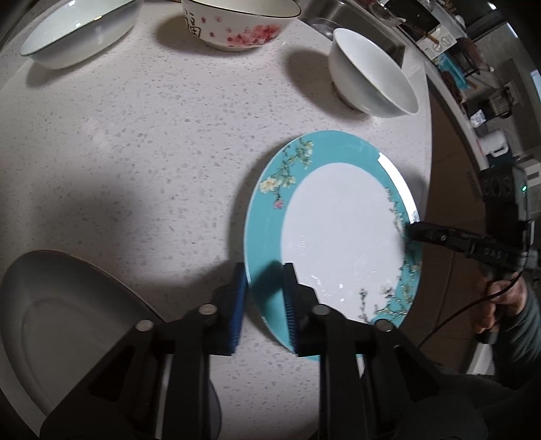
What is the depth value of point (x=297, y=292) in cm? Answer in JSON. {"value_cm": 9.1}
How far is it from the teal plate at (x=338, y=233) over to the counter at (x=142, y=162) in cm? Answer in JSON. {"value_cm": 17.0}
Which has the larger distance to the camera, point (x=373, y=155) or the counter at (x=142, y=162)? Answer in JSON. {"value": "point (x=373, y=155)"}
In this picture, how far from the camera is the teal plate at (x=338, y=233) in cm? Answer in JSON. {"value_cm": 16.6}
